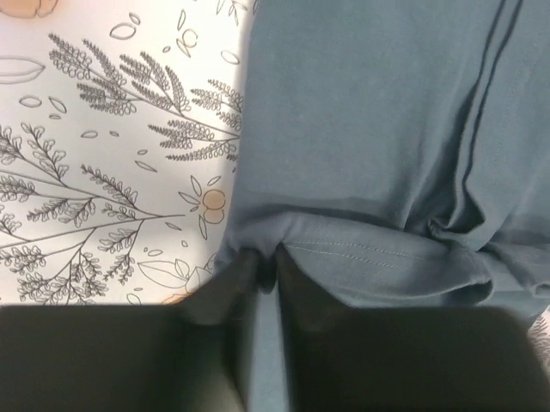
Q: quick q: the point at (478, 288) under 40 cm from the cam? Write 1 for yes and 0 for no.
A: 1
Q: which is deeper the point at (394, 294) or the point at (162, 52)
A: The point at (394, 294).
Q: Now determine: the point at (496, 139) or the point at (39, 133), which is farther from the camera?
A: The point at (496, 139).
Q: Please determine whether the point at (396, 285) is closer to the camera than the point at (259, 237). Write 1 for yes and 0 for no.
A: 0
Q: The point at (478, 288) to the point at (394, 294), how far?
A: 5.2 cm.
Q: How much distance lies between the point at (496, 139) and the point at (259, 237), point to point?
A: 12.6 cm.
